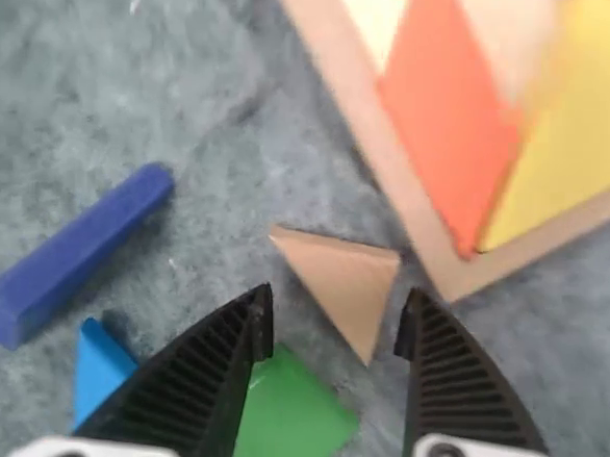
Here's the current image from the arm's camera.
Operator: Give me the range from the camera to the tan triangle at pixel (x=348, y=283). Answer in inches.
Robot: 5.0
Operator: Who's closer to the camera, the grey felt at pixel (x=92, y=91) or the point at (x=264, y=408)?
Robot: grey felt at pixel (x=92, y=91)
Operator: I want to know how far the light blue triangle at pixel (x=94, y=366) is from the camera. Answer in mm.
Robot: 124
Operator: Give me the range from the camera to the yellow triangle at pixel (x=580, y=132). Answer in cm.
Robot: 12.0
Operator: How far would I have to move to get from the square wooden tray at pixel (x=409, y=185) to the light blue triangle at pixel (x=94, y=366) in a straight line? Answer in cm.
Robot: 9.4
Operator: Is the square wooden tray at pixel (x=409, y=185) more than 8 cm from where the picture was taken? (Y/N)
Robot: Y
